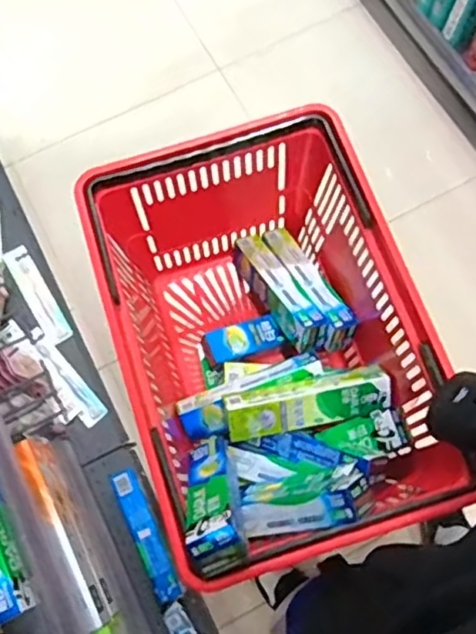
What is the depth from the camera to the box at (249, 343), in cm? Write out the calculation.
Edges: (204, 352), (281, 330)
Actual size across the view: about 10.7 cm
Apparent size = sqrt((281 - 204)^2 + (352 - 330)^2) = 80 px
Focal length: about 620 px
Distance from the camera = focal length * actual size / apparent size = 620 * 10.7 / 80 = 82.9 cm
